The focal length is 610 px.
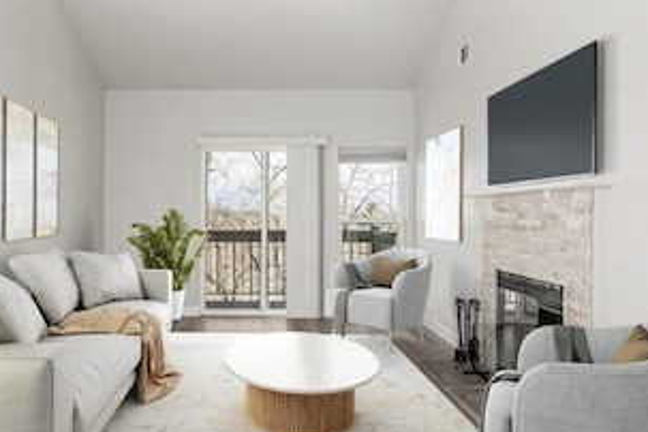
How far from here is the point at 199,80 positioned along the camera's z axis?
6.90 meters

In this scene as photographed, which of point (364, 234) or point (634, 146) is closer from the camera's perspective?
point (634, 146)

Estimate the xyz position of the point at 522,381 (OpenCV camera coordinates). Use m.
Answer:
(0.70, 0.60, 2.33)

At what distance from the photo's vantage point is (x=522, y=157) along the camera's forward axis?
13.9 ft

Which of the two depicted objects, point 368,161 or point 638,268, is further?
point 368,161

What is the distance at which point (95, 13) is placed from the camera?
565 centimetres

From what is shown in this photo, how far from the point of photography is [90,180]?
6435 mm

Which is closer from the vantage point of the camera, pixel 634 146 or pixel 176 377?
pixel 634 146

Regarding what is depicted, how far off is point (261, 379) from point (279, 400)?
0.20 m

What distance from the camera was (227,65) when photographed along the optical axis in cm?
664

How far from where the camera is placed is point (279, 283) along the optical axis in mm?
7351

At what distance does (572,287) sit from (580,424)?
1.55 meters

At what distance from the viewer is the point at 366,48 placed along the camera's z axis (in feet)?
21.2

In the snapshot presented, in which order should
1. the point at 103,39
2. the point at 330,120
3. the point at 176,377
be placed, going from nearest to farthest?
the point at 176,377 < the point at 103,39 < the point at 330,120

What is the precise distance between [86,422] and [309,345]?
5.22ft

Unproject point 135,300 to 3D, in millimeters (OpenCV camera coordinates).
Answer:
(-1578, 701, 4946)

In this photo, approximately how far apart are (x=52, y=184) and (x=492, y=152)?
3.68 meters

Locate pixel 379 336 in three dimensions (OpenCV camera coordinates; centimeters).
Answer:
(48, 112, 578)

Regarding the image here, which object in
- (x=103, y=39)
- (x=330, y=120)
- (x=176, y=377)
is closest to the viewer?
(x=176, y=377)

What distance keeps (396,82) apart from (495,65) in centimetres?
235

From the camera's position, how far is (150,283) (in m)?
5.20

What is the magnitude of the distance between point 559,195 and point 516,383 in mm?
1763

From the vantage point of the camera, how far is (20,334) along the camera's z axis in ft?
7.92
